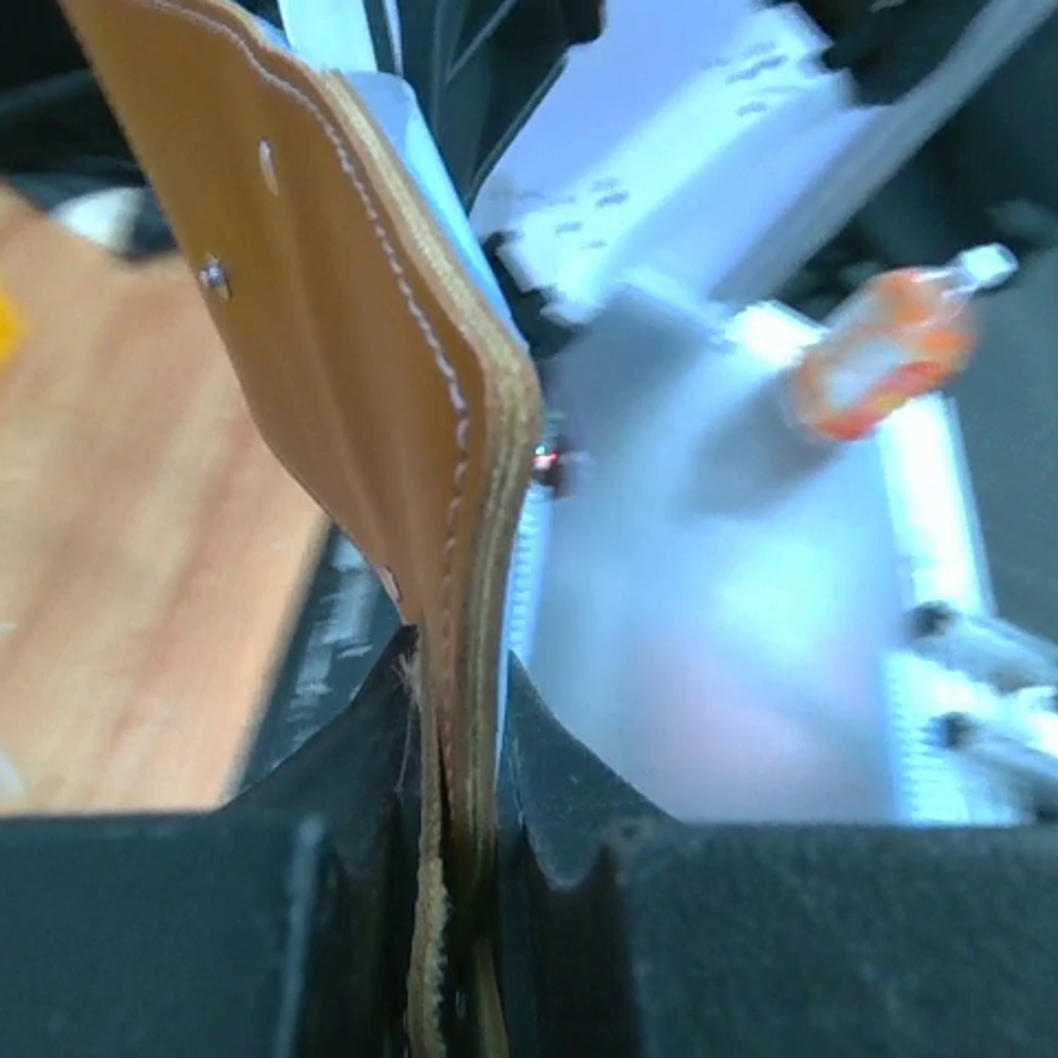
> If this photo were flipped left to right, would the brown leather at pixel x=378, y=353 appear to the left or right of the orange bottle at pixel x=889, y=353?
right
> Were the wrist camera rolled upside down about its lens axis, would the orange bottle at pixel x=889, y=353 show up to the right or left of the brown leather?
left
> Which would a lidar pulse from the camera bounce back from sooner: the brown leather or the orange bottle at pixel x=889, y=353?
the brown leather
